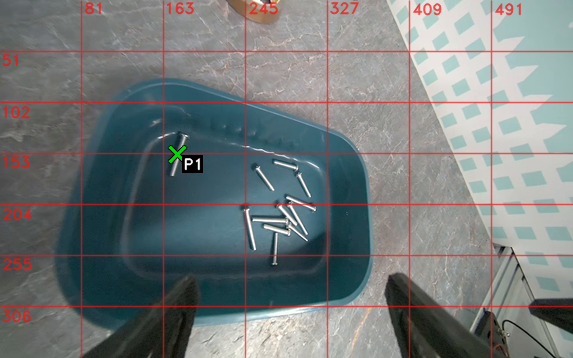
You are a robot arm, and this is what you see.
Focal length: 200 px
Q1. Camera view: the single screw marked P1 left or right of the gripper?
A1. Left

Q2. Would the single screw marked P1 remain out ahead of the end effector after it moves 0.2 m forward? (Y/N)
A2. N

